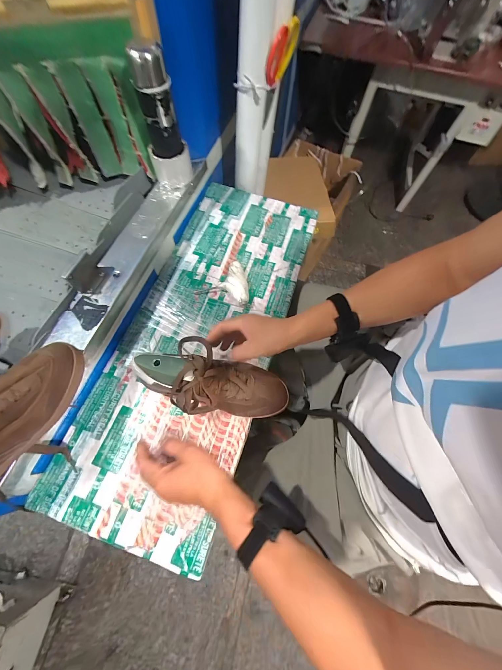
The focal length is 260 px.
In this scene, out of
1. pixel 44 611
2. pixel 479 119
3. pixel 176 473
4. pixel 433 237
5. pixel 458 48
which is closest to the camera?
pixel 176 473

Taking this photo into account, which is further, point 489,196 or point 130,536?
point 489,196

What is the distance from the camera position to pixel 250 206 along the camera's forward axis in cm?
72.2

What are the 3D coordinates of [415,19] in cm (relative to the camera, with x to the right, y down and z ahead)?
(71.3, -136.8, 113.1)

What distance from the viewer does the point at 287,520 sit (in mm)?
361

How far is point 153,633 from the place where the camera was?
2.927ft

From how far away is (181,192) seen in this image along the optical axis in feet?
2.119

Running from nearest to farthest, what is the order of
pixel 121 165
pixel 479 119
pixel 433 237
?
pixel 121 165 → pixel 479 119 → pixel 433 237

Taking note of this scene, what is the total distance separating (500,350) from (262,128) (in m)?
0.744

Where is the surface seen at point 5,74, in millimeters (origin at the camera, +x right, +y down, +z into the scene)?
(-437, -463, 462)

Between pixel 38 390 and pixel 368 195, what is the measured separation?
5.922ft

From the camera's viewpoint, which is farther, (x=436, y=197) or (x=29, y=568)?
(x=436, y=197)

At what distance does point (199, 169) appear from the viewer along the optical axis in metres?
0.695

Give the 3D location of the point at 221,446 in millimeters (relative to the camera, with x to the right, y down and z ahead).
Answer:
(-55, 208, 489)

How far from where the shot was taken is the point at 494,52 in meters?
1.073

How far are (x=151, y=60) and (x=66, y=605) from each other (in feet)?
5.092

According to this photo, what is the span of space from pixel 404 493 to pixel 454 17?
1.719 m

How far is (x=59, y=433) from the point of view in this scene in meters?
0.478

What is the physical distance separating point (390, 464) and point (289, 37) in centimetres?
79.1

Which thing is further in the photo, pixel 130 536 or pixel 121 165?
pixel 121 165

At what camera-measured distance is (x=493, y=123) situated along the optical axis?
3.985 ft

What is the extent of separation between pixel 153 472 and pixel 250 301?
38.8 centimetres

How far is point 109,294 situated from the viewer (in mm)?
512
